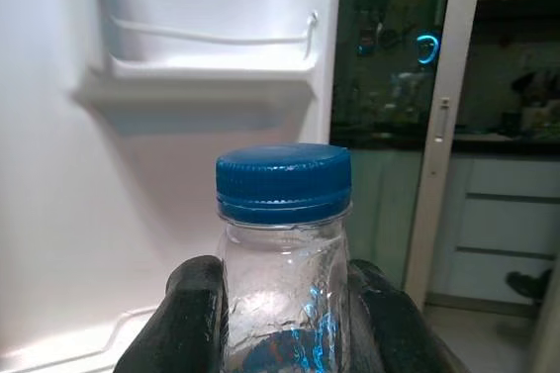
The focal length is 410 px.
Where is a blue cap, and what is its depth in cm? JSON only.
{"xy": [286, 184], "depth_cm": 7.3}
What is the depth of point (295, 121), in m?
0.323
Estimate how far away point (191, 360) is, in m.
0.062
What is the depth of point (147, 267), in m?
0.359
